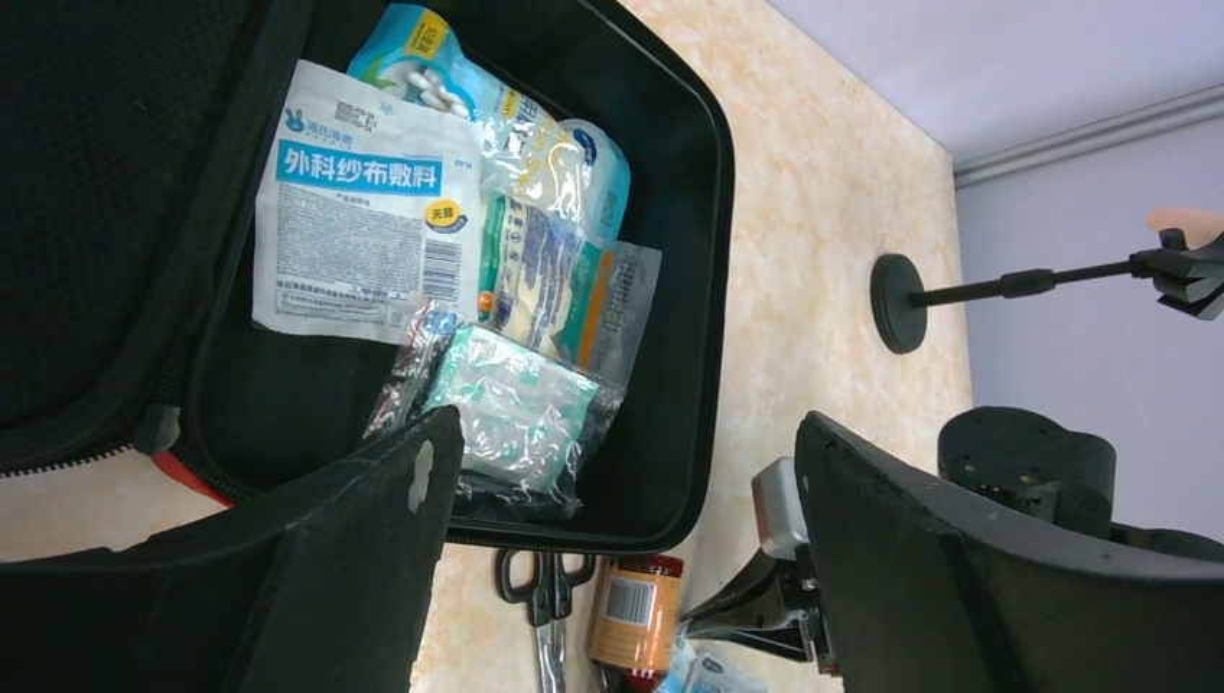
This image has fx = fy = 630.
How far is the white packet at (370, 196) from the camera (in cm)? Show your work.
Physical span ≈ 10.9 cm
Endpoints: (361, 336), (378, 91)
Span in pixels = √((378 - 361)² + (336 - 91)²) = 246 px
Depth = focal length · physical span / span in pixels = 630 · 10.9 / 246 = 27.9 cm
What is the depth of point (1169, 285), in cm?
48.6
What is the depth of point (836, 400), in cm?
57.8
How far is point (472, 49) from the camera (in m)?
0.33
